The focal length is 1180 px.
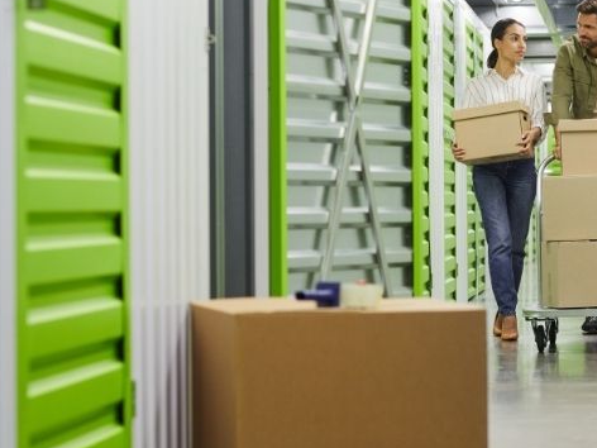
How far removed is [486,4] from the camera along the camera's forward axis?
12.1m

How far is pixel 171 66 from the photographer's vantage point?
2939 millimetres

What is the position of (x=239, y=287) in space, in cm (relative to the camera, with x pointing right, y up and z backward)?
(-18, -19, -357)

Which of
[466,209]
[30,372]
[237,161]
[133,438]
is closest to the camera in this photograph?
[30,372]

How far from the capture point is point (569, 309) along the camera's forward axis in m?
5.42

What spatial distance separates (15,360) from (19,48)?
0.58 meters

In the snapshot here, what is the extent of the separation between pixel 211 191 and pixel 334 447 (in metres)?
0.97

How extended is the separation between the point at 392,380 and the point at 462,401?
0.18m

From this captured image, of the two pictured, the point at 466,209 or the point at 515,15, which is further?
the point at 515,15

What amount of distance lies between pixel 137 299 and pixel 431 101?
17.5 feet

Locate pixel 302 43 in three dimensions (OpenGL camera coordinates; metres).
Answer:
(0.01, 0.58, -3.76)

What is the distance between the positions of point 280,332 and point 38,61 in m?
0.85

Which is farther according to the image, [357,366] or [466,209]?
[466,209]

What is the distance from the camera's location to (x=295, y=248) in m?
3.78

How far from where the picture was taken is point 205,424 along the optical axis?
298 centimetres

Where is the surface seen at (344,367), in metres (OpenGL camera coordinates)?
(0.11, -0.33, -2.76)

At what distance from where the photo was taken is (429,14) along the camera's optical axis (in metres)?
7.63

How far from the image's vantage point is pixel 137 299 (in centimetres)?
274

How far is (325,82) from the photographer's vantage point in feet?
12.8

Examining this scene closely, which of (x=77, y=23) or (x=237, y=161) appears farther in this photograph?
(x=237, y=161)

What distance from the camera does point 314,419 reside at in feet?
9.04

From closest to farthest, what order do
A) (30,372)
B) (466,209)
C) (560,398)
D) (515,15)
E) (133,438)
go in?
(30,372)
(133,438)
(560,398)
(466,209)
(515,15)

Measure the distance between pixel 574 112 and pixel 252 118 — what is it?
2859mm
